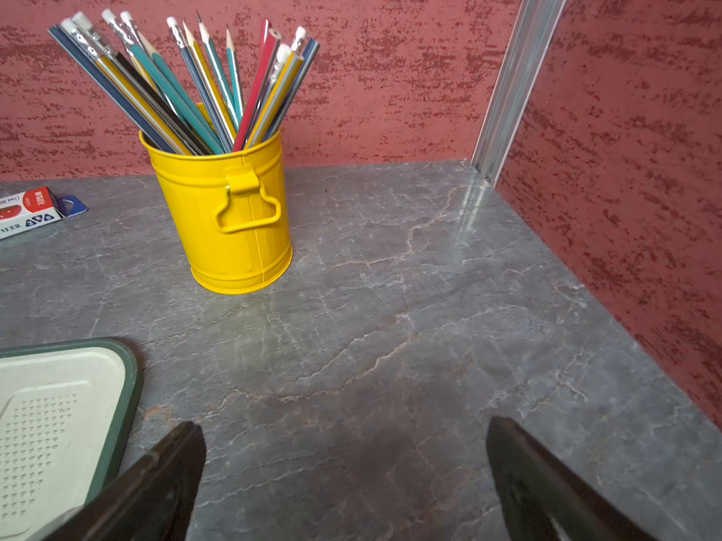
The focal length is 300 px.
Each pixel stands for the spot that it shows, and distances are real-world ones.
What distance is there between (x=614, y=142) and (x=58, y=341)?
503 millimetres

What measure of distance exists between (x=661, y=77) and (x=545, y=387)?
0.832 ft

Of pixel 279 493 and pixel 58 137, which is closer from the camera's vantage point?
pixel 279 493

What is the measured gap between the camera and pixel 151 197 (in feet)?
1.179

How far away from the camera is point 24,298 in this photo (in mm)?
242

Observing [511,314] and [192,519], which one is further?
[511,314]

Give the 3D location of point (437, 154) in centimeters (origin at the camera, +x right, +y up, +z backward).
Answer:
(11.6, 16.6, -47.2)

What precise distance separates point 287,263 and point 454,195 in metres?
0.239

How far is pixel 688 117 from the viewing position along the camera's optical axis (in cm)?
24.9

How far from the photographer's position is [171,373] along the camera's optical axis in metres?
0.207

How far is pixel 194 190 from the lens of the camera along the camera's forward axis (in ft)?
0.634

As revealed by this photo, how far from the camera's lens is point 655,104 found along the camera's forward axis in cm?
26.7

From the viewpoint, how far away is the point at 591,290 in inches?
13.13

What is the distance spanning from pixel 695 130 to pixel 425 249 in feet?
0.709

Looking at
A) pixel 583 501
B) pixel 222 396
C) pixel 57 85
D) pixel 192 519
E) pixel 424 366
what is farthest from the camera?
pixel 57 85

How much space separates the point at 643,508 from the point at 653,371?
0.344 feet

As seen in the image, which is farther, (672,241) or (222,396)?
(672,241)

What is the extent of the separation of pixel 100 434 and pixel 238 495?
0.091 metres

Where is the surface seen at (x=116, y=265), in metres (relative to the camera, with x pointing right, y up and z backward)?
(-0.234, 0.005, -0.276)

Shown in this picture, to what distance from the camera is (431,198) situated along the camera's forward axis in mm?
394

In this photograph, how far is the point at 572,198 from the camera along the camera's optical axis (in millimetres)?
345

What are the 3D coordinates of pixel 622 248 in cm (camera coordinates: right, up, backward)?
(24.6, 2.0, -30.4)

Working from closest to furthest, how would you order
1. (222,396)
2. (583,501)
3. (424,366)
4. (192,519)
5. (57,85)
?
(583,501) < (192,519) < (222,396) < (424,366) < (57,85)
